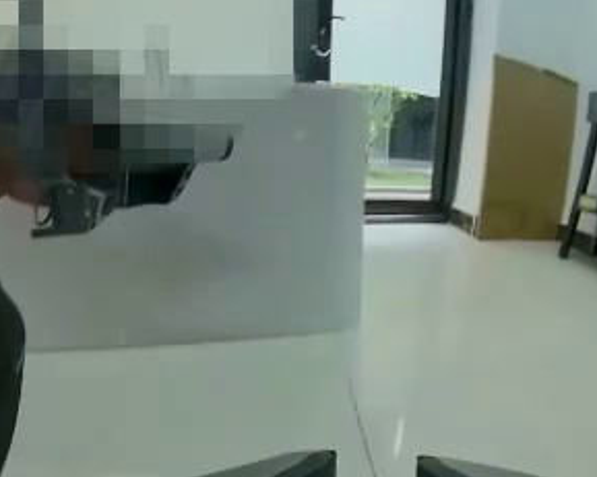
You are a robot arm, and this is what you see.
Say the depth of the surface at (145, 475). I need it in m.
0.416 m

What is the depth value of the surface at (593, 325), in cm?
66.6 cm

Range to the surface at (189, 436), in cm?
49.5 cm

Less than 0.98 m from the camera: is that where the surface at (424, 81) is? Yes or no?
No

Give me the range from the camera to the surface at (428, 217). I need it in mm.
1921 mm

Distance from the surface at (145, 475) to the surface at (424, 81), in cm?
211.7 cm

